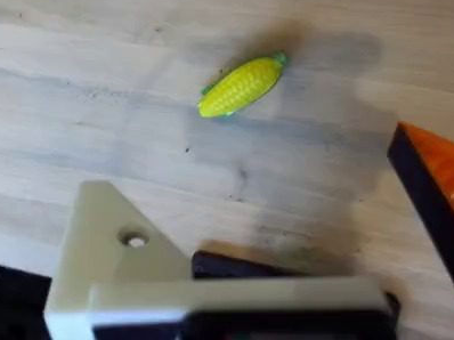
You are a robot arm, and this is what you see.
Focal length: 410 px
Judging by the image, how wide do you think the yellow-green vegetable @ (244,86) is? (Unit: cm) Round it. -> 3
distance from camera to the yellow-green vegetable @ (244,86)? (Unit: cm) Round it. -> 37
